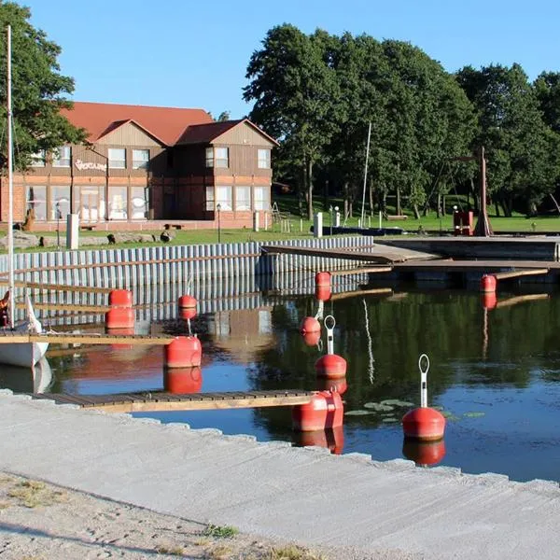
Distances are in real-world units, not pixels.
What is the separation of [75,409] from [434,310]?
85.2 feet

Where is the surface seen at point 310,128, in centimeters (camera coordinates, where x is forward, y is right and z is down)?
(7775, 236, -1179)

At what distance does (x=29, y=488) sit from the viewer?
33.4ft

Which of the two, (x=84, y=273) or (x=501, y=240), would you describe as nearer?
(x=84, y=273)

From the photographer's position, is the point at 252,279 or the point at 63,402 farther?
the point at 252,279

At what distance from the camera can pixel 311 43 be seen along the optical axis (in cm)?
7906

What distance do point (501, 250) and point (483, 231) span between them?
5.81 metres

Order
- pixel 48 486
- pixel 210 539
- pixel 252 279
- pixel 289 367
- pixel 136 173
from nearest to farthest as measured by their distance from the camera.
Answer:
1. pixel 210 539
2. pixel 48 486
3. pixel 289 367
4. pixel 252 279
5. pixel 136 173

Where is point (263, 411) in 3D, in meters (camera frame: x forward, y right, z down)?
(19.39, -0.32, 2.54)

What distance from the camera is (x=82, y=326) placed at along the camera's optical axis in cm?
3288

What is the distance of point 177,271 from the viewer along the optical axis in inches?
1831

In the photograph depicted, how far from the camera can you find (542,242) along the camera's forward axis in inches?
2040

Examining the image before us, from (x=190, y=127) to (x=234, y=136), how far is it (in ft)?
14.3

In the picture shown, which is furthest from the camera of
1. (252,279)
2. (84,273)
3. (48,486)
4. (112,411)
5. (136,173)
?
(136,173)

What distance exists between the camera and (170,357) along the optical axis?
24.1 m

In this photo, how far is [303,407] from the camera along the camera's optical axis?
1708 centimetres

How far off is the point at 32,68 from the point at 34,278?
18374 millimetres

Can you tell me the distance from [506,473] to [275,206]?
206ft

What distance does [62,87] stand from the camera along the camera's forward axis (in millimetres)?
56750

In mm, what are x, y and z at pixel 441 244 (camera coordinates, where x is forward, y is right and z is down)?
(55656, 8956, -1999)

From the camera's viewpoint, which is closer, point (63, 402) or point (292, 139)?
point (63, 402)

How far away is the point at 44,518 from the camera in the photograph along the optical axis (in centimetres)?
928

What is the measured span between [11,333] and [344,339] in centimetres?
1128
